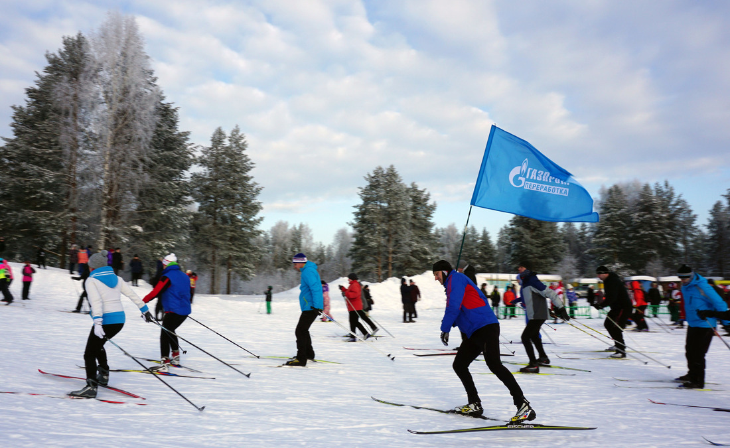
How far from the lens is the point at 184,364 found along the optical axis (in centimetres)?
785

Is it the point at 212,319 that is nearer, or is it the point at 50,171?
the point at 212,319

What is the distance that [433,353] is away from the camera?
10.6m

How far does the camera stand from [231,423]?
461 centimetres

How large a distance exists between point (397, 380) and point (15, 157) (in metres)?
29.5

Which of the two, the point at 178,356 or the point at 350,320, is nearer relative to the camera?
the point at 178,356

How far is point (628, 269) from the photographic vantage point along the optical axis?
55.7 m

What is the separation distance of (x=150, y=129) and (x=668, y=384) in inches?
987

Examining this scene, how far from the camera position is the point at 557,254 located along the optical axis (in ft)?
172

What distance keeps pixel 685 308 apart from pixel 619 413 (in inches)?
113

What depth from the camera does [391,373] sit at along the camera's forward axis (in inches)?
320

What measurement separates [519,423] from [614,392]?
309 centimetres

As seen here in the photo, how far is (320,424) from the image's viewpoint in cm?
472

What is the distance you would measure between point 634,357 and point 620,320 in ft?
3.50

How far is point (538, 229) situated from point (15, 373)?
52101 millimetres

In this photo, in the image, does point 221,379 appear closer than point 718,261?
Yes

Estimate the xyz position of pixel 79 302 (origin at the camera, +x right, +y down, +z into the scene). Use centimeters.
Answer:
(-884, 244, 1391)

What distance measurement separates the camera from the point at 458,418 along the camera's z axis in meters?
5.10

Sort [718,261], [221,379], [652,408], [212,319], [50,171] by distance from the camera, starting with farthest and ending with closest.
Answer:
[718,261] > [50,171] > [212,319] > [221,379] > [652,408]

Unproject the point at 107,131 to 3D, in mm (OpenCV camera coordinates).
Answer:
(-13383, -4788, 23344)

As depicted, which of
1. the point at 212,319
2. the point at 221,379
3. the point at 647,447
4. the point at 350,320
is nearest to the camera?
the point at 647,447

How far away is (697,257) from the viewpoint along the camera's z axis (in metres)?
65.9

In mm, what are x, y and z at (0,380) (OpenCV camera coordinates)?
(-4546, 1952, 5605)
